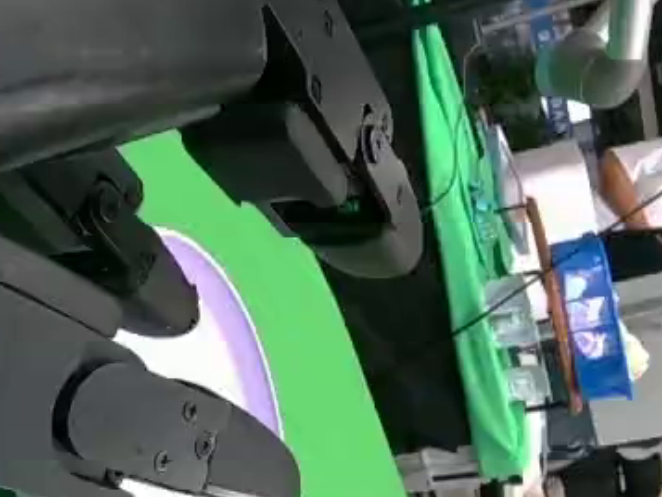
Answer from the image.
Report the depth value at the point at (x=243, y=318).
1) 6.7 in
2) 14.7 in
2)
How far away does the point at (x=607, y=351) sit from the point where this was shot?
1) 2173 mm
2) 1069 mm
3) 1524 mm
2)
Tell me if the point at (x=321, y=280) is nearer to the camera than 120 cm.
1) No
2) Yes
2)
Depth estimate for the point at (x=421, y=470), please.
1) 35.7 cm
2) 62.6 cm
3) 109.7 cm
3)
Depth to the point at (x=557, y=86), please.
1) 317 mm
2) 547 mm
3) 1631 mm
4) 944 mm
3)
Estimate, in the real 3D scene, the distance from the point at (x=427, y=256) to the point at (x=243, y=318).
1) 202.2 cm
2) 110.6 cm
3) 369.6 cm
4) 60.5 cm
4)
